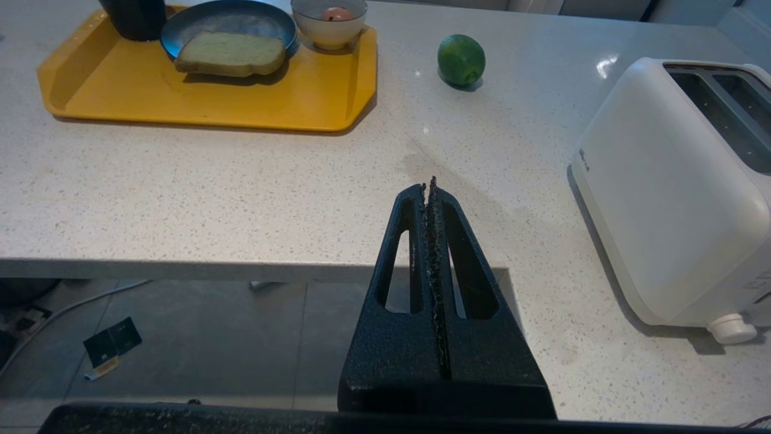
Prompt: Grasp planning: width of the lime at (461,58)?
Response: That'd be about 7.3cm.

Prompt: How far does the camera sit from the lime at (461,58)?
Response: It's roughly 55.3cm from the lens.

